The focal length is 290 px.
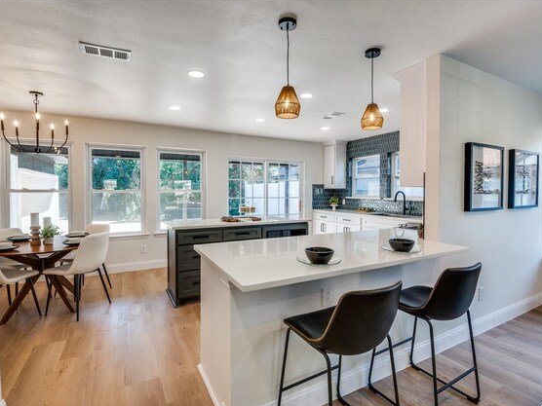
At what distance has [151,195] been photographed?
4.83 m

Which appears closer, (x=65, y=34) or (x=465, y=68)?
(x=65, y=34)

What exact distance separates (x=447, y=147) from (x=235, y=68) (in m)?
1.93

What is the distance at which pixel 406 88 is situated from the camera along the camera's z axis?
102 inches

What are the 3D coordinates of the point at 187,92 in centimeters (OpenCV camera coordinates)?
(-92, -123, 316)

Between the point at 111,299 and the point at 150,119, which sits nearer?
the point at 111,299

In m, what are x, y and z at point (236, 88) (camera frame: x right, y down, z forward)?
(-0.37, -1.23, 3.05)

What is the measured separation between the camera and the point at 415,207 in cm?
505

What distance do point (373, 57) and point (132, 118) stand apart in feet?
11.7

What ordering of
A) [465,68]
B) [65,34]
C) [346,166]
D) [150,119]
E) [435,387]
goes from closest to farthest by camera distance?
[435,387]
[65,34]
[465,68]
[150,119]
[346,166]

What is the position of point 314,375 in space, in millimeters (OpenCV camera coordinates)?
(263, 1046, 1736)

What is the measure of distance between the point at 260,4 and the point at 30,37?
5.55 ft

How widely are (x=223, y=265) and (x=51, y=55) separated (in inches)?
89.7

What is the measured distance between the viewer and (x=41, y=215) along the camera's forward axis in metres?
4.22

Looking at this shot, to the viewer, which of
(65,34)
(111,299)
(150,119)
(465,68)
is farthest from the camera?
(150,119)

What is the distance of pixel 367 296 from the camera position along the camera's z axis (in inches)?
49.8

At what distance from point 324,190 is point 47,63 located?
530 centimetres

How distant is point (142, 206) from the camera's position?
15.8ft

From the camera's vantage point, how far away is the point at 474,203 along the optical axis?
2470 mm

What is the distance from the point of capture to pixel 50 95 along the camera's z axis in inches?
130

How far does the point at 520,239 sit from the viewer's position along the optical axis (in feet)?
9.87

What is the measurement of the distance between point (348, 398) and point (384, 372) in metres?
0.38
